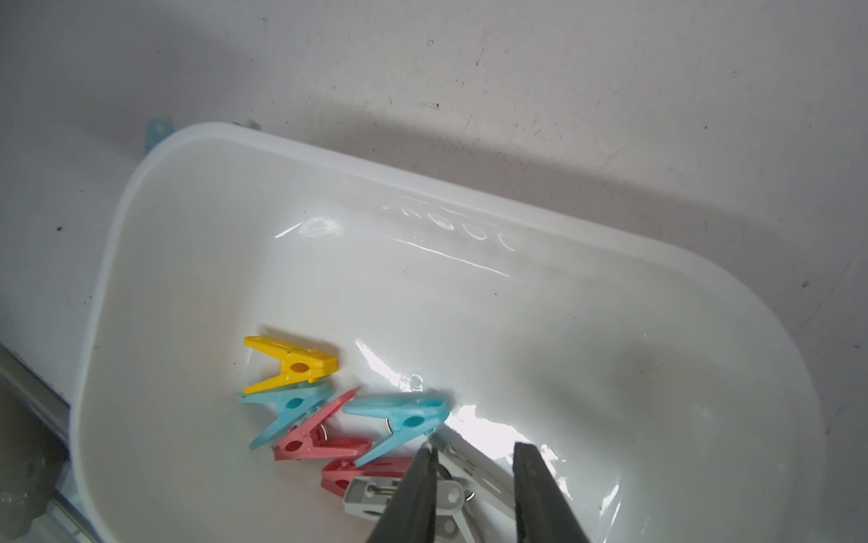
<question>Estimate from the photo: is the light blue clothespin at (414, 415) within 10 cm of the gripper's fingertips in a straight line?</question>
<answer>yes</answer>
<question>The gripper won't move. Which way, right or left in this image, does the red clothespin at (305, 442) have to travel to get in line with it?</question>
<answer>right</answer>
